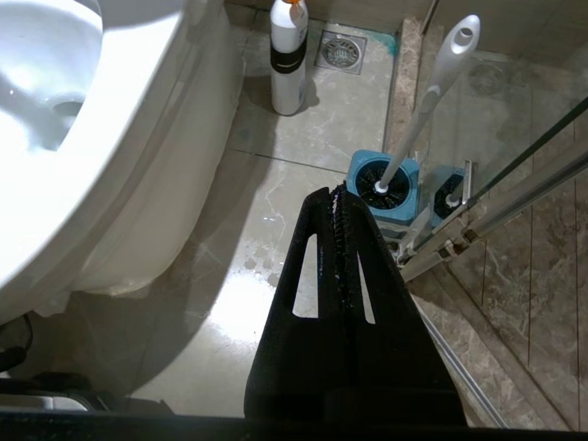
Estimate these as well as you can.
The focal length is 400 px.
Depth to the surface at (199, 82), please. Use metres. -> About 0.570 metres
Depth to the surface at (57, 280), please. Use metres. -> About 0.354 metres
Depth to the surface at (1, 354), please. Use metres. -> About 0.519 metres
Depth to the surface at (17, 206), please. Use metres. -> About 0.299 metres
Depth to the surface at (309, 145), please. Use metres. -> About 0.782 metres
Depth to the surface at (120, 336), please. Use metres. -> About 0.658 metres
